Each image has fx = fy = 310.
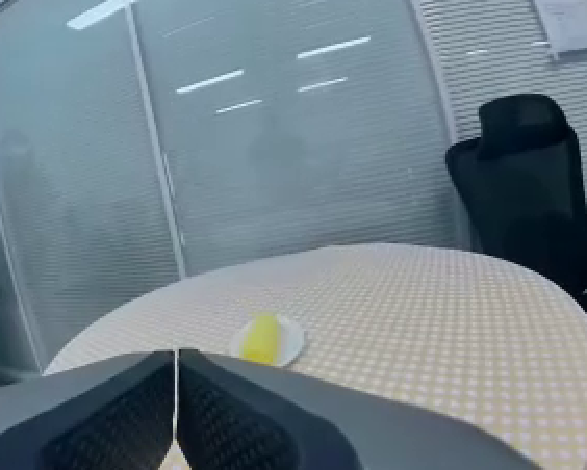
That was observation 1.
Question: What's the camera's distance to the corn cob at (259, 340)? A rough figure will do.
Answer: About 50 cm.

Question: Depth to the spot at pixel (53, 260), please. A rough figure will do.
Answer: About 125 cm.

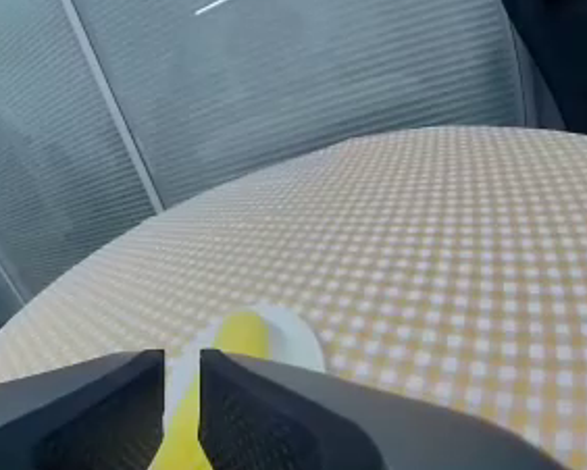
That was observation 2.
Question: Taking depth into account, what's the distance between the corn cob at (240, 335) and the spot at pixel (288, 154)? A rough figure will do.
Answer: About 66 cm.

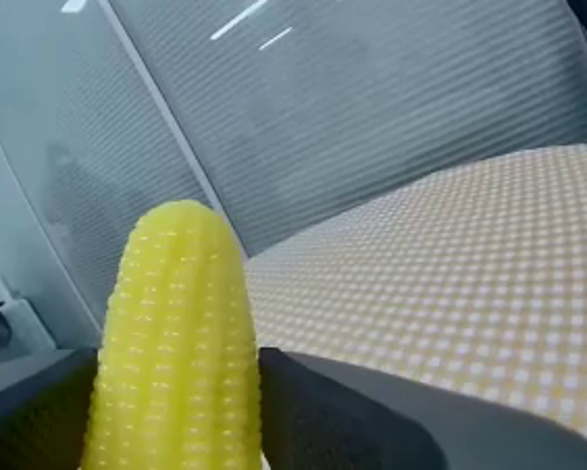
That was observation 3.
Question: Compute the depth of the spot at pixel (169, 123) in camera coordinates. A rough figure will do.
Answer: About 87 cm.

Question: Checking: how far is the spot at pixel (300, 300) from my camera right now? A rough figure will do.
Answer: About 50 cm.

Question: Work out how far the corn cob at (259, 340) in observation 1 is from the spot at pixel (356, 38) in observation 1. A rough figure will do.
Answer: About 106 cm.

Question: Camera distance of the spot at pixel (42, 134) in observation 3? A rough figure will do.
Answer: About 101 cm.

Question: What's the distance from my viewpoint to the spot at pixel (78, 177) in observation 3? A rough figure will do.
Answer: About 106 cm.

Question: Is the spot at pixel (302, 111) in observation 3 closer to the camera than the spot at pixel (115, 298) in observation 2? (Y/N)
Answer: N.

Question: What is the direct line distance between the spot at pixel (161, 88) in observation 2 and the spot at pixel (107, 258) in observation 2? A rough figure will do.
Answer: About 50 cm.

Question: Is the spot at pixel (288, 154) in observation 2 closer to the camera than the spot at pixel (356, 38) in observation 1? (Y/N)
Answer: Y.

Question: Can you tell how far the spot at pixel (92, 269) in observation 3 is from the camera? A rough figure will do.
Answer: About 127 cm.

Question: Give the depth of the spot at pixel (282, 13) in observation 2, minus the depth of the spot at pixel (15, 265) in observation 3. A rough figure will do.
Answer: -86 cm.

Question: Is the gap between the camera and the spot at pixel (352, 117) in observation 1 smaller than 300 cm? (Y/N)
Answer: Y.

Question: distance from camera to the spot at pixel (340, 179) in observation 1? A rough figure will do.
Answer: About 116 cm.

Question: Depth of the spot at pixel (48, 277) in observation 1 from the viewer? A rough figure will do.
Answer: About 127 cm.

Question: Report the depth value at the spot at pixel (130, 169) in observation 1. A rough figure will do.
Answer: About 115 cm.

